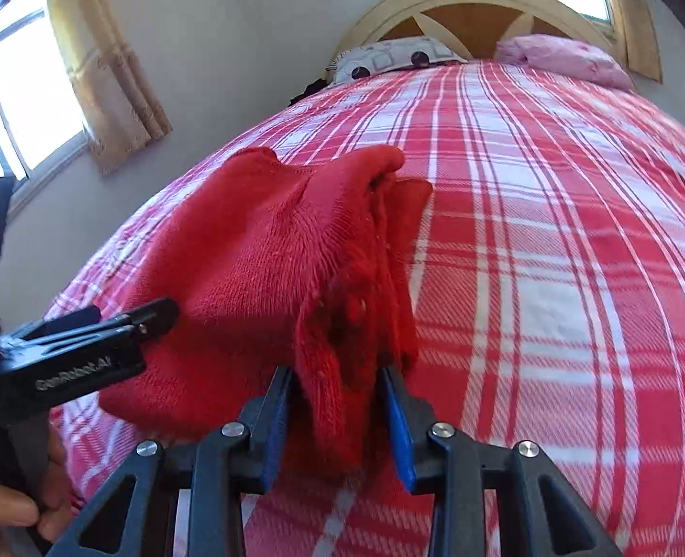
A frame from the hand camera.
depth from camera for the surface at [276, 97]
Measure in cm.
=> 177.0 cm, roughly.
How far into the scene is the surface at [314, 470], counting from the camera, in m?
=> It's roughly 0.102 m from the lens.
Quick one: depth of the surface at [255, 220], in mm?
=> 192 mm.
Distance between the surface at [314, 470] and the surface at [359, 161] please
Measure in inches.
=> Straight line: 6.9 in.
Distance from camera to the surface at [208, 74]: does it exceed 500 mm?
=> Yep
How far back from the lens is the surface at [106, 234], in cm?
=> Somewhere near 101.2 cm.
